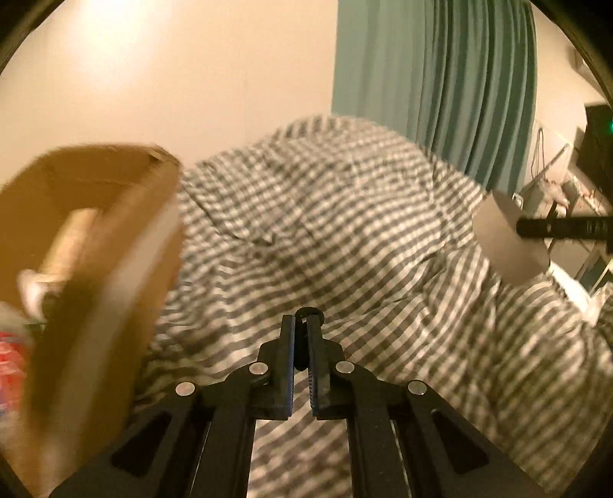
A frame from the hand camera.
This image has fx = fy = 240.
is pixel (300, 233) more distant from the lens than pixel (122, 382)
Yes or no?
Yes
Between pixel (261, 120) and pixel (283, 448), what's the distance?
Around 58 cm, point to point.
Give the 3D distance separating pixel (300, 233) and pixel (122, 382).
Approximately 26 cm.
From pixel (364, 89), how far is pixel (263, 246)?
Estimated: 90 cm.
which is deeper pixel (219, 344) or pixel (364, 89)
Pixel (364, 89) is more distant.
